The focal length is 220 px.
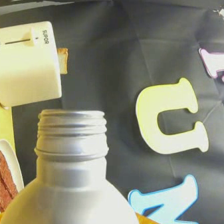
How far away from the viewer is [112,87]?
2.469 feet

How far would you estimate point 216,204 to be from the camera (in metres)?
0.736

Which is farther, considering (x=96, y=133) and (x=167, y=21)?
(x=167, y=21)

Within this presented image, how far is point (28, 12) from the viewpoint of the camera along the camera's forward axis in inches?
30.41

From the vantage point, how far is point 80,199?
76 millimetres

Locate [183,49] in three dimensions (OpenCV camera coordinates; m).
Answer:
(0.327, -0.319, 0.897)

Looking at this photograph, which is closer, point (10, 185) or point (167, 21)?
point (10, 185)

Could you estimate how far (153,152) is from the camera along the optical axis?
72.4 cm

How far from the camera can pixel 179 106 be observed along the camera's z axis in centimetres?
79.9

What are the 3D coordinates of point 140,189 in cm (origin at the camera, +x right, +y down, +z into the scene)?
(10.3, 28.9, 67.6)

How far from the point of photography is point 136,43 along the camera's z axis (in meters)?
0.836

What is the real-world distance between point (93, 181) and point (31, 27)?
351mm

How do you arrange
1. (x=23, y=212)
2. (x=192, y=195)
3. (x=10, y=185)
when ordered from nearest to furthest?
(x=23, y=212) < (x=10, y=185) < (x=192, y=195)

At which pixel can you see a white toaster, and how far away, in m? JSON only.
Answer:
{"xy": [19, 64], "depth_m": 0.321}

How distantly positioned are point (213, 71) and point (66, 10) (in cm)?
70.6

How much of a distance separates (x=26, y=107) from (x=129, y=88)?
0.358 m

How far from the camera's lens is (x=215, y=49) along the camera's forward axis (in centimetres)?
96.4

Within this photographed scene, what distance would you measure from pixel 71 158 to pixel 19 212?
3.4 cm
